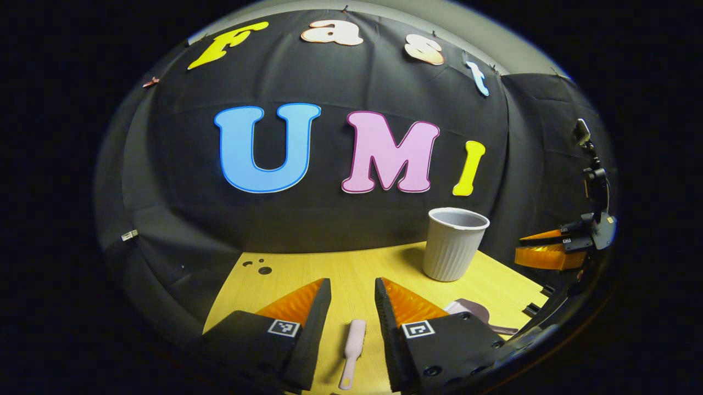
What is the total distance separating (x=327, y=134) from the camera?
475 mm

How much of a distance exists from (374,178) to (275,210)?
346 millimetres

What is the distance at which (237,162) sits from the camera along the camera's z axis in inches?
17.35

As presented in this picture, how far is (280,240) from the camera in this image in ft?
1.942

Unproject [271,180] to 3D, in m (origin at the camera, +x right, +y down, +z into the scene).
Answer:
(-0.237, -0.069, 0.483)

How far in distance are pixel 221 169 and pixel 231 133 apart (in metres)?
0.133

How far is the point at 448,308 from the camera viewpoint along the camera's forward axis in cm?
35.9

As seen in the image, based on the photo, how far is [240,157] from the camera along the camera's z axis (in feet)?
1.438

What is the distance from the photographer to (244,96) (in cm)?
37.3

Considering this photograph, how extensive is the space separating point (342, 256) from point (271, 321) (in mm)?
660

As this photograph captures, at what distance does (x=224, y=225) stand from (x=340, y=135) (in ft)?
1.764

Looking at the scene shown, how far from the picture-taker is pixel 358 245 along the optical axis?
0.670 metres

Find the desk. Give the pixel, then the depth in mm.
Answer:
(357,269), 606 mm

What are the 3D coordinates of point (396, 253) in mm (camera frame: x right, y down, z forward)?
(197, 258, 708)

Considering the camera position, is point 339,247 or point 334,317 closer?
point 334,317

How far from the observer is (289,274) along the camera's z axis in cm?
56.3

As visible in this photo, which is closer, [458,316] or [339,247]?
[458,316]

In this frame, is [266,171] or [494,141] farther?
[494,141]
